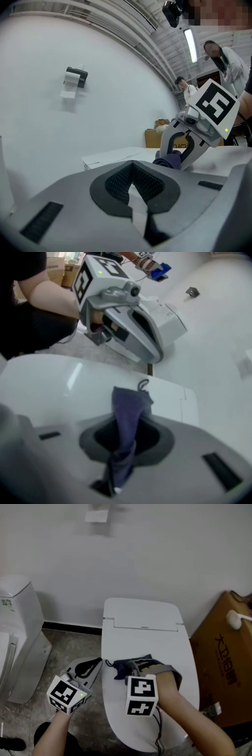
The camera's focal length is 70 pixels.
Where along the depth axis is the cloth at (169, 160), counting from the camera, in cm? The depth of the cloth at (169, 160) is 11.5 cm.
Which object has the greater depth, pixel (191, 71) or pixel (150, 77)? From the camera's viewpoint, the farther of pixel (191, 71) and pixel (150, 77) is pixel (191, 71).
Looking at this photo, would you say pixel (161, 161) is nearer to the camera than pixel (140, 104)? Yep
Can you tell how far pixel (177, 145) is from the camera, in cm? Pixel (177, 145) sits 59.8 cm from the camera.
which one is more distant pixel (125, 62) or pixel (179, 100) Checking pixel (125, 62) against pixel (179, 100), the farther from the camera turns out to be pixel (179, 100).
